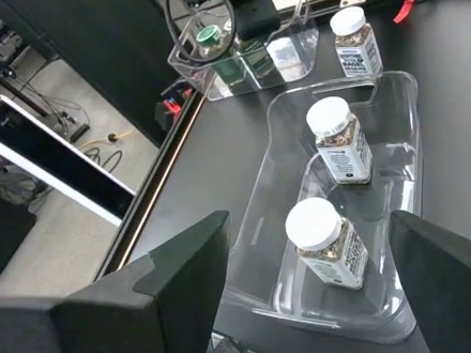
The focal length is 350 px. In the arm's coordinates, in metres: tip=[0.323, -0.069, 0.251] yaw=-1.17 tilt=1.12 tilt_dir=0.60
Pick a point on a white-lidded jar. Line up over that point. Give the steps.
White-lidded jar: at (322, 234)
Going straight down, the gripper lands: below the image
Gap right in the image ≈ -0.035 m
Gap up in the image ≈ 0.084 m
Image right, in the arm's axes = (cos(yaw), sin(yaw)) = (cos(-1.17), sin(-1.17)) = (0.390, -0.921)
Image up, in the arm's axes = (-sin(yaw), cos(yaw)) = (0.921, 0.390)
Move = gap right · image right + gap up · image up = -0.035 · (0.390, -0.921) + 0.084 · (0.921, 0.390) = (0.064, 0.065) m
New position = tip + move = (0.323, -0.069) + (0.064, 0.065) = (0.387, -0.004) m
Length of the move = √(0.064² + 0.065²) = 0.091 m
Lined up to begin with (within 0.02 m)? 0.091 ≥ 0.02, so no
